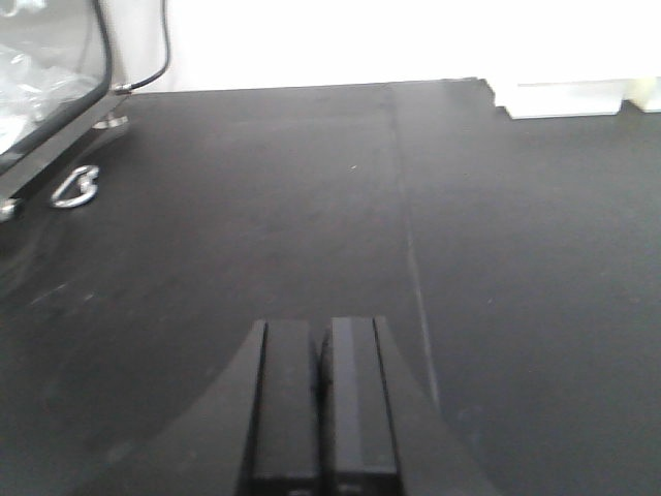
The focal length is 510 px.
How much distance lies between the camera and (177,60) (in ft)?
2.79

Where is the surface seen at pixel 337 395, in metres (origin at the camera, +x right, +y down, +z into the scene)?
(0.003, 0.029, 0.087)

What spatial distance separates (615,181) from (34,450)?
1.682ft

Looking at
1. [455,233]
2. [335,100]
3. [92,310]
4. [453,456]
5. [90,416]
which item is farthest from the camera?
[335,100]

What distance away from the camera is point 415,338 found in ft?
1.09

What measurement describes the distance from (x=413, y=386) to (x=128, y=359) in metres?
0.28

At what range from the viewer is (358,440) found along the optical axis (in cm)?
7.6

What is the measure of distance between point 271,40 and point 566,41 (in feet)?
1.49

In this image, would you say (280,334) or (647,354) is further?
(647,354)

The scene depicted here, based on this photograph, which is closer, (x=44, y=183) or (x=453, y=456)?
(x=453, y=456)

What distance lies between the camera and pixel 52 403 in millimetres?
303

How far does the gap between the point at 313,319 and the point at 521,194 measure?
25.3cm

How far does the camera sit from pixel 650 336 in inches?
12.62

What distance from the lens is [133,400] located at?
0.990 ft

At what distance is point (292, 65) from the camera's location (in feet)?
2.76

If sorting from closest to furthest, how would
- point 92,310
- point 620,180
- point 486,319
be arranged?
1. point 486,319
2. point 92,310
3. point 620,180

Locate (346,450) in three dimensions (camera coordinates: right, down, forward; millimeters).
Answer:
(4, 33, 75)

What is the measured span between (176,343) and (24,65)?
491mm

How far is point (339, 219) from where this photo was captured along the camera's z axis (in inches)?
18.42

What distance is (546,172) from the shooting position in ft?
1.70

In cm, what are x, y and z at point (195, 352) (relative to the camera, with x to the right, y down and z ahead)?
(-8.0, 8.3, 33.3)

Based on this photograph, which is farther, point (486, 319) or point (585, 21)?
point (585, 21)

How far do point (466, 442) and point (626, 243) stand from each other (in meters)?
0.24
